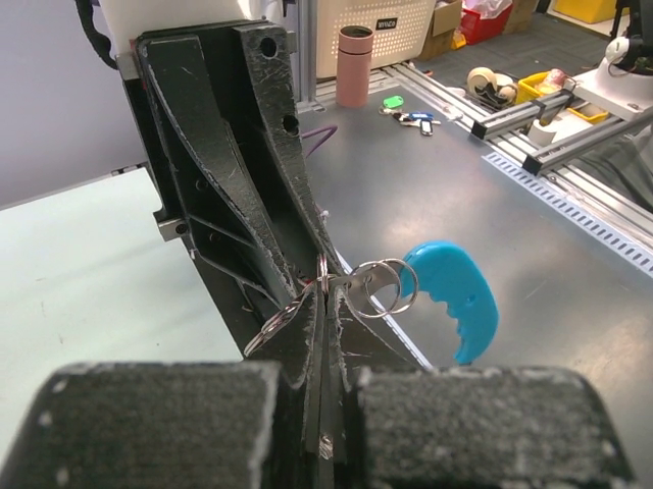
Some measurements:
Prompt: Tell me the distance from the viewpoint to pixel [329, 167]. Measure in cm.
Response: Approximately 65 centimetres

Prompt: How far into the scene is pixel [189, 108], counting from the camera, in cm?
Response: Approximately 16 centimetres

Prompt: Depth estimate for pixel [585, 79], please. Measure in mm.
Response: Approximately 760 millimetres

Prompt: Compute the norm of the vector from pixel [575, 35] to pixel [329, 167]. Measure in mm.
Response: Approximately 3386 millimetres

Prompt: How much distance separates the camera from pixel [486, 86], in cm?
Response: Approximately 222 centimetres

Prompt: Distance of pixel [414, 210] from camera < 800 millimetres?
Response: Yes

